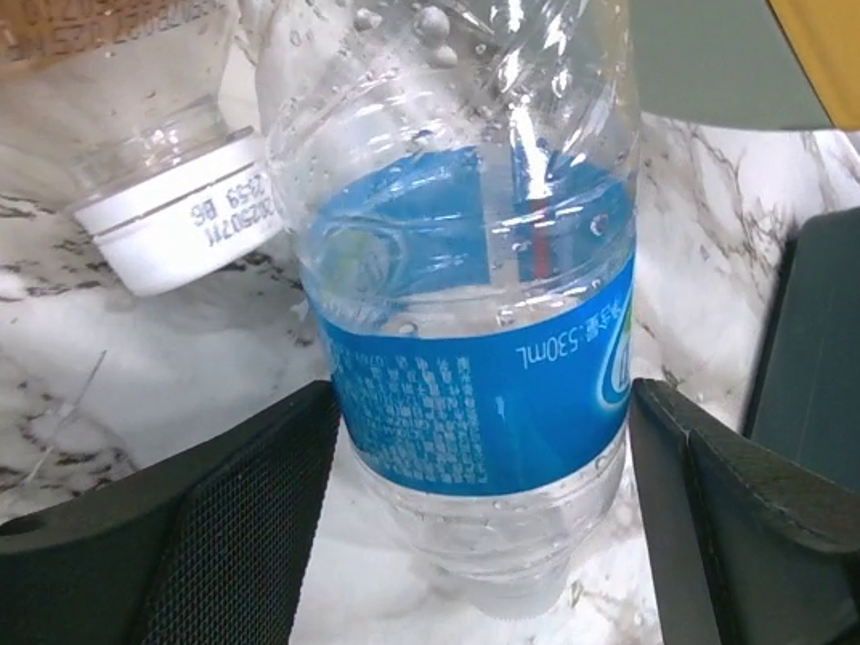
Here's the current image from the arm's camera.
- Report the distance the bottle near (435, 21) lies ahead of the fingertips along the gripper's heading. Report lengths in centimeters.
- roughly 1.3 cm
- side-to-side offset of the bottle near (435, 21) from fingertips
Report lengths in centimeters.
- left 0.4 cm
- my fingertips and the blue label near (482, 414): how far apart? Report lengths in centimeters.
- roughly 3.0 cm
